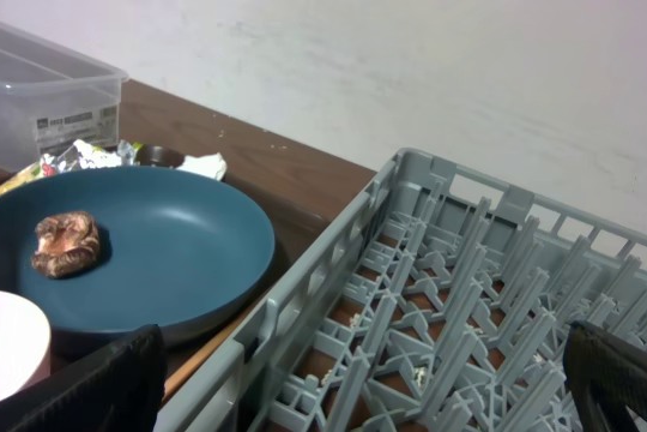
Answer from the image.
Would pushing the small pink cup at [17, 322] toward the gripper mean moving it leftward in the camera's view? no
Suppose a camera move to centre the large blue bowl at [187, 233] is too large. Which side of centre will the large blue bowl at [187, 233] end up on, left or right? right
